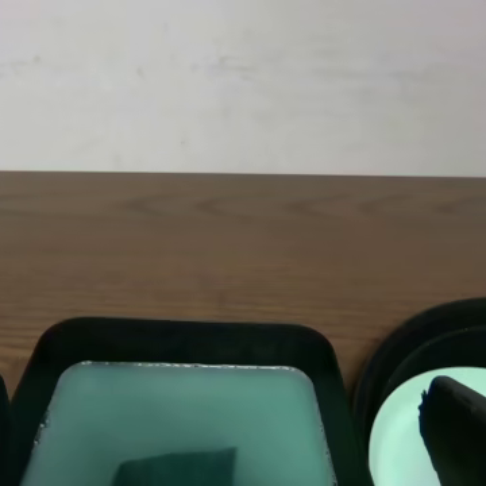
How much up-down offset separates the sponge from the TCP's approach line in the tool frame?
14.4 cm down.

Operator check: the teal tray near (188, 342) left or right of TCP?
Left.

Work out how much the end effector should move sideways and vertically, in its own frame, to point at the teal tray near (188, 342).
2.0 cm left, 12.5 cm down.

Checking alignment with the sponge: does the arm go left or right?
Left.

